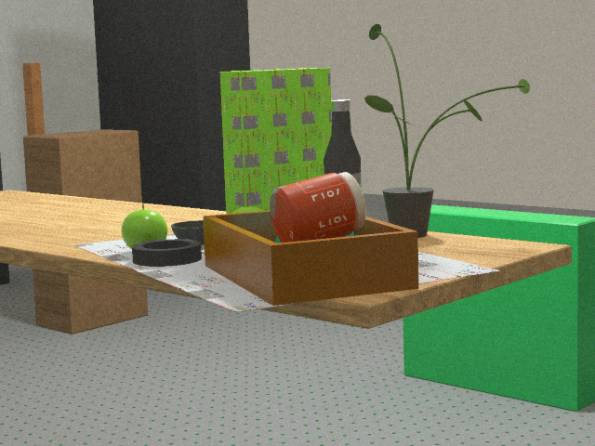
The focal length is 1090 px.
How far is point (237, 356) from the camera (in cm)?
342.2
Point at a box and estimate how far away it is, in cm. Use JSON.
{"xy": [272, 131], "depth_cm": 183.2}
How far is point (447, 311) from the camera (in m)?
3.017
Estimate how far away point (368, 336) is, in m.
3.606
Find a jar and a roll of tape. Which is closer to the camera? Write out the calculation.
Jar: pixel (318, 208), depth ≈ 144.1 cm
Roll of tape: pixel (166, 256), depth ≈ 162.8 cm
Comparison: 144.1 < 162.8
Answer: jar
